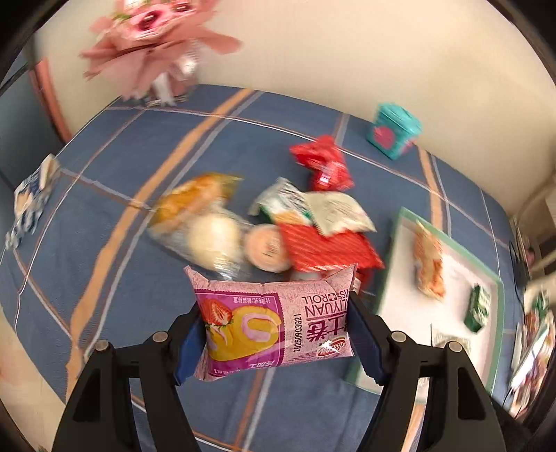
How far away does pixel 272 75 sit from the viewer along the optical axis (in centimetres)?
40.1

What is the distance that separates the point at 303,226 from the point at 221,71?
0.485 meters

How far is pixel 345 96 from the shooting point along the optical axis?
0.397 meters

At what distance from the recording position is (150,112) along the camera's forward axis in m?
0.350

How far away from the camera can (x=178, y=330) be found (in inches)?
2.98

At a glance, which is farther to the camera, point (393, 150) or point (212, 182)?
point (393, 150)

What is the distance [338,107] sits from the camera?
42.4cm

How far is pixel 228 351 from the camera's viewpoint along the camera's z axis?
81 mm

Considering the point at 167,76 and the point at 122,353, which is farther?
the point at 167,76

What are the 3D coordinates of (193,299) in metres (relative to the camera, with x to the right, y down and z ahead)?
(-0.086, 0.062, 0.202)

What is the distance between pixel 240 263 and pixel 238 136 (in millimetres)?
229

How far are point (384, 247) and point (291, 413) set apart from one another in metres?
0.224

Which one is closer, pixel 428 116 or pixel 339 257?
pixel 339 257

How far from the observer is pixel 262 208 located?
236mm

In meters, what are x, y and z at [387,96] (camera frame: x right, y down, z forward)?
(0.250, -0.323, 0.357)

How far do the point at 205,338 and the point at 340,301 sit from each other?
67 millimetres

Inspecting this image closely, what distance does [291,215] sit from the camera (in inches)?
9.10
